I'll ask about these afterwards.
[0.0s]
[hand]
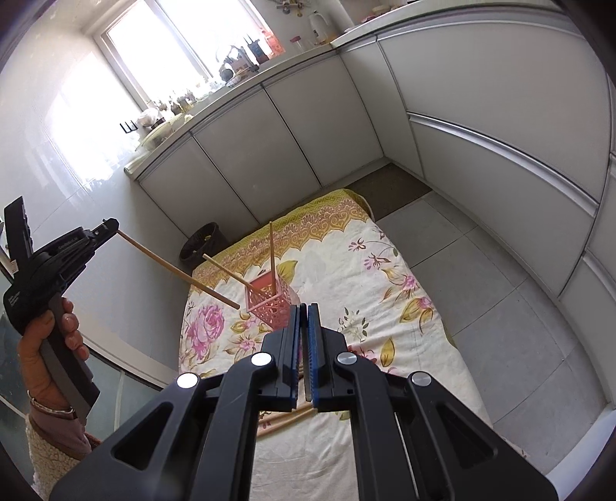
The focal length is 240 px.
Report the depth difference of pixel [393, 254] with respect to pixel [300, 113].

-20.2 inches.

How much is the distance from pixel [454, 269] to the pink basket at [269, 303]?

24.9 inches.

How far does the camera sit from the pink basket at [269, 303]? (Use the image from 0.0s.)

16.8 inches.

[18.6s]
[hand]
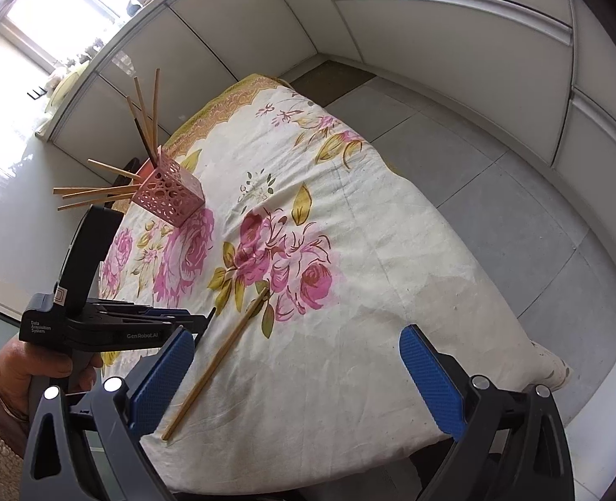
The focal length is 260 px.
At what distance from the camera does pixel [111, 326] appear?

5.0 inches.

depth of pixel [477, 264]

6.5 inches.

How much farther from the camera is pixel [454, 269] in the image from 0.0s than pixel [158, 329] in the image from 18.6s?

20.8 inches.

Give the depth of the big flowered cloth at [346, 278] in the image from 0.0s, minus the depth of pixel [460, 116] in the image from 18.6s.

-3.9 inches.

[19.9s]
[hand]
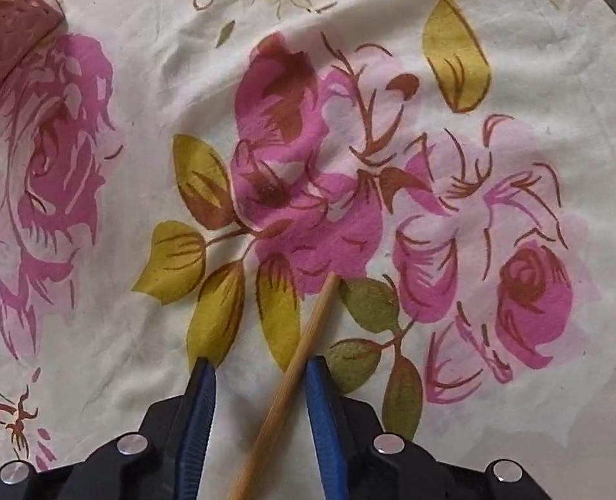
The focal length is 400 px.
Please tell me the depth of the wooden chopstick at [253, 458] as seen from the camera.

4.9 inches.

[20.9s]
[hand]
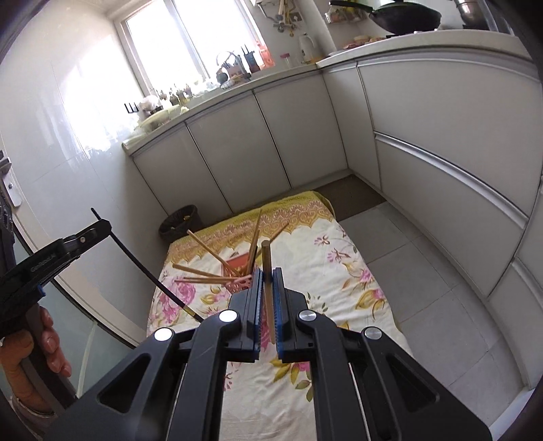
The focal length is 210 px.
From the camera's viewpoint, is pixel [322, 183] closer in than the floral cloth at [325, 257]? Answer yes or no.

No.

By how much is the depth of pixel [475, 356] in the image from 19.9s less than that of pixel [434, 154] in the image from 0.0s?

23.5 inches.

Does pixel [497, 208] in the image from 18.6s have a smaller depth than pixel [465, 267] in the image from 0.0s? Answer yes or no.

Yes.

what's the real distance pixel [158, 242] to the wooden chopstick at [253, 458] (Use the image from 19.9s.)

3.4 inches.

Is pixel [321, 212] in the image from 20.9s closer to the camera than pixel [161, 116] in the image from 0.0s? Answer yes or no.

Yes.

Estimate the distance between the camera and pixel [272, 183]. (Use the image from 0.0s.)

46.9 inches.

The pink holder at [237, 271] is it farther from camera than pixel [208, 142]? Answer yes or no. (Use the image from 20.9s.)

No.

